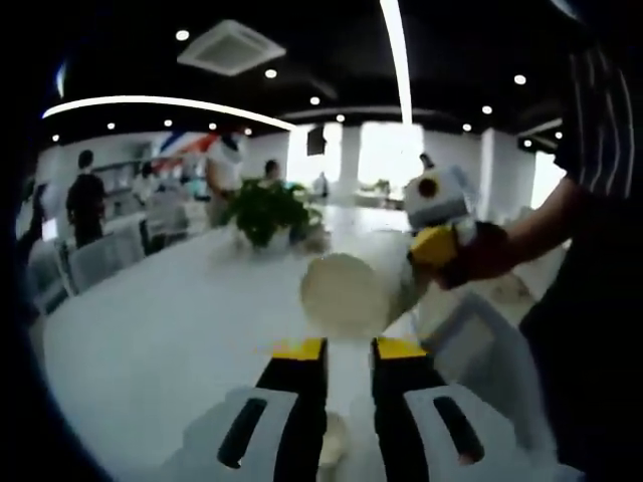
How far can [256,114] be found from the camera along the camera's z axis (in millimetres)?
3905

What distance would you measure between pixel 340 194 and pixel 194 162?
3.872 metres

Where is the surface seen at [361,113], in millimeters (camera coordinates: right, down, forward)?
(443, -3404, 4690)

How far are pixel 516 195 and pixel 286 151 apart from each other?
19.641 ft

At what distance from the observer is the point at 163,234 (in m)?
1.753

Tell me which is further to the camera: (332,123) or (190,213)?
(332,123)

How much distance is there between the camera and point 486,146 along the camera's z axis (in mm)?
3731

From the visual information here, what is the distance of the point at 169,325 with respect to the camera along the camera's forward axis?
1.236ft

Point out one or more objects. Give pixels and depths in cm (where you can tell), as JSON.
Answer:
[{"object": "white table", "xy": [151, 331]}, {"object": "white paper cup", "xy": [347, 291], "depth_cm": 11.9}, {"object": "potted plant", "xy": [266, 211], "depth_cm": 73.7}]

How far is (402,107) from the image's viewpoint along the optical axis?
12.261ft

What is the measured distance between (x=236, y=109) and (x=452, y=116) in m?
4.737

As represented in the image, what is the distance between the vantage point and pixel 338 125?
16.422 ft

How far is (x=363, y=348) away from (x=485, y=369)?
24.2cm

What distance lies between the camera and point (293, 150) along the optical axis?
5.426m

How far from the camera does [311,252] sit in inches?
34.98

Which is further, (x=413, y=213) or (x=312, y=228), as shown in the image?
(x=312, y=228)

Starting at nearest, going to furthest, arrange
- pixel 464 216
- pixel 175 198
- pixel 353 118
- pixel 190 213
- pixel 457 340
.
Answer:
pixel 464 216 → pixel 457 340 → pixel 175 198 → pixel 190 213 → pixel 353 118

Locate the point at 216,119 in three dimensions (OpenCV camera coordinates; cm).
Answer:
(-332.3, -333.0, 411.7)
